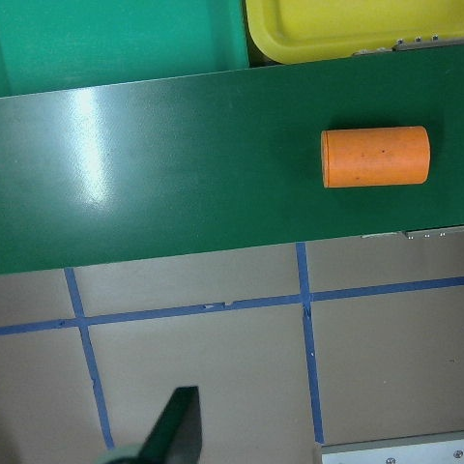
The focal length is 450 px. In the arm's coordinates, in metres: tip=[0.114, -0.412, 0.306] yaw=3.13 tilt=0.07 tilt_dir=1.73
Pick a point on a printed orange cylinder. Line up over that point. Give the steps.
Printed orange cylinder: at (383, 155)
Going straight down, the gripper lands at: (308, 232)
Offset right in the picture ≈ 0.056 m
Offset up in the picture ≈ 0.081 m
Picture right, in the arm's axes = (cos(yaw), sin(yaw)) = (cos(3.13), sin(3.13)) = (-1.000, 0.012)
Picture up, in the arm's axes = (-sin(yaw), cos(yaw)) = (-0.012, -1.000)
Move = offset right × picture right + offset up × picture up = 0.056 × (-1.000, 0.012) + 0.081 × (-0.012, -1.000) = (-0.057, -0.080) m
Goal = tip + move = (0.114, -0.412) + (-0.057, -0.080) = (0.057, -0.492) m
Distance to move = √((-0.057)² + (-0.080)²) = 0.098 m
Lined up before the move (within 0.02 m)? 0.098 ≥ 0.02, so no
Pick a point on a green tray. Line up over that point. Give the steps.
Green tray: at (194, 163)
Going straight down, the gripper lands at: (308, 232)
Offset right in the picture ≈ -0.097 m
Offset up in the picture ≈ 0.076 m
Picture right, in the arm's axes = (cos(yaw), sin(yaw)) = (cos(3.13), sin(3.13)) = (-1.000, 0.012)
Picture up, in the arm's axes = (-sin(yaw), cos(yaw)) = (-0.012, -1.000)
Move = offset right × picture right + offset up × picture up = -0.097 × (-1.000, 0.012) + 0.076 × (-0.012, -1.000) = (0.096, -0.077) m
Goal = tip + move = (0.114, -0.412) + (0.096, -0.077) = (0.210, -0.489) m
Distance to move = √(0.096² + (-0.077)²) = 0.123 m
Lined up before the move (within 0.02 m)? 0.123 ≥ 0.02, so no
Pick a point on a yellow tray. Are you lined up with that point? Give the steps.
Yellow tray: at (295, 31)
Going straight down, the gripper lands at: (308, 232)
Offset right in the picture ≈ -0.009 m
Offset up in the picture ≈ 0.195 m
Picture right, in the arm's axes = (cos(yaw), sin(yaw)) = (cos(3.13), sin(3.13)) = (-1.000, 0.012)
Picture up, in the arm's axes = (-sin(yaw), cos(yaw)) = (-0.012, -1.000)
Move = offset right × picture right + offset up × picture up = -0.009 × (-1.000, 0.012) + 0.195 × (-0.012, -1.000) = (0.007, -0.195) m
Goal = tip + move = (0.114, -0.412) + (0.007, -0.195) = (0.121, -0.607) m
Distance to move = √(0.007² + (-0.195)²) = 0.195 m
Lined up (within 0.02 m)? 0.195 ≥ 0.02, so no
